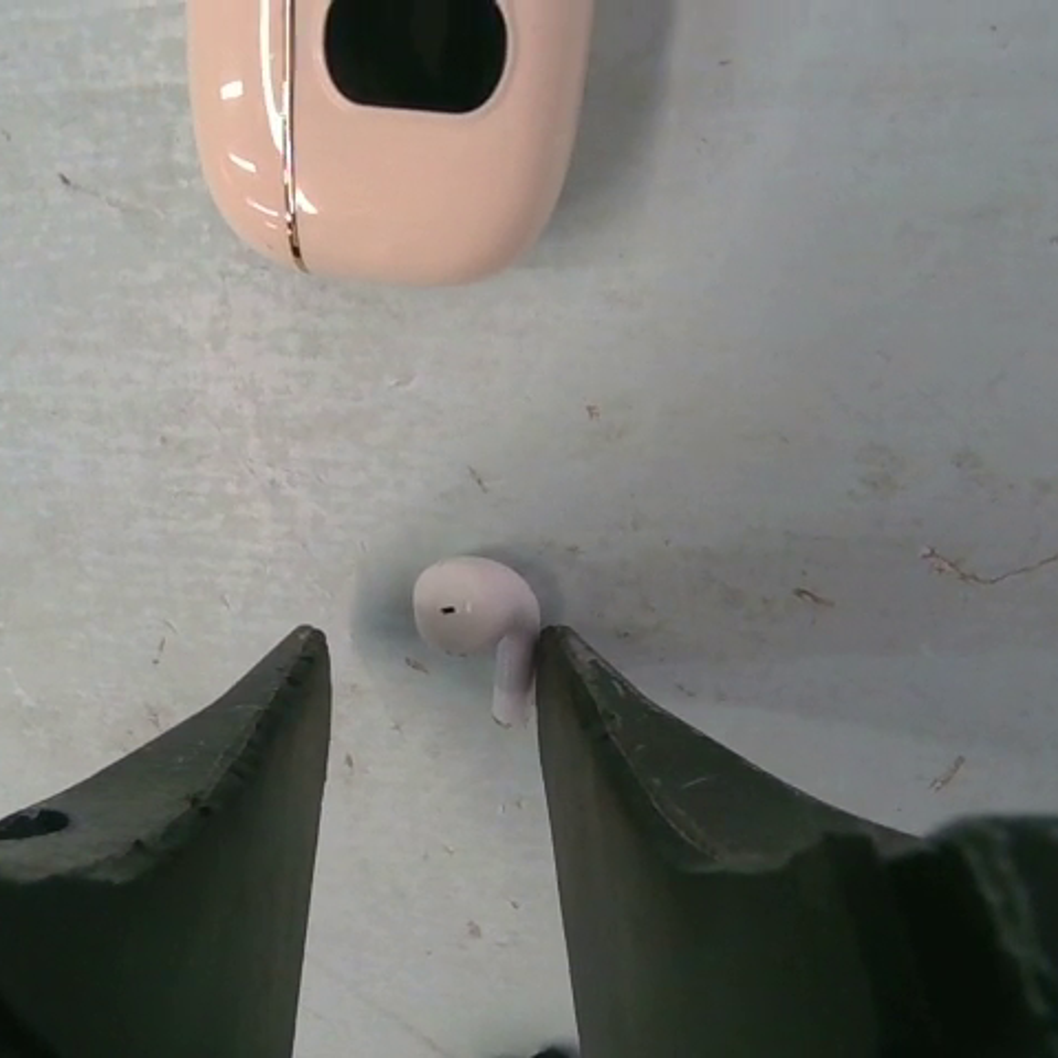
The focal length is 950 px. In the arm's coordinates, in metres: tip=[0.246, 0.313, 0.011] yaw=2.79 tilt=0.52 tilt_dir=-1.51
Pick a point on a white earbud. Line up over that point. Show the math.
White earbud: at (474, 596)
Where the gripper would land: (435, 629)
Gap right in the picture ≈ 0.006 m
Gap up in the picture ≈ 0.007 m
Picture right, in the arm's axes = (cos(yaw), sin(yaw)) = (cos(2.79), sin(2.79)) = (-0.939, 0.344)
Picture up, in the arm's axes = (-sin(yaw), cos(yaw)) = (-0.344, -0.939)
Move = gap right × picture right + gap up × picture up = 0.006 × (-0.939, 0.344) + 0.007 × (-0.344, -0.939) = (-0.008, -0.005) m
Goal = tip + move = (0.246, 0.313) + (-0.008, -0.005) = (0.238, 0.308) m
Length of the move = √((-0.008)² + (-0.005)²) = 0.009 m
Lined up already (within 0.02 m)? 0.009 < 0.02, so yes
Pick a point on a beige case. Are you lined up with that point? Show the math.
Beige case: at (402, 197)
Where the gripper would land: (435, 629)
Gap right in the picture ≈ 0.003 m
Gap up in the picture ≈ 0.068 m
Picture right, in the arm's axes = (cos(yaw), sin(yaw)) = (cos(2.79), sin(2.79)) = (-0.939, 0.344)
Picture up, in the arm's axes = (-sin(yaw), cos(yaw)) = (-0.344, -0.939)
Move = gap right × picture right + gap up × picture up = 0.003 × (-0.939, 0.344) + 0.068 × (-0.344, -0.939) = (-0.026, -0.063) m
Goal = tip + move = (0.246, 0.313) + (-0.026, -0.063) = (0.220, 0.250) m
Length of the move = √((-0.026)² + (-0.063)²) = 0.068 m
Lined up (within 0.02 m)? 0.068 ≥ 0.02, so no
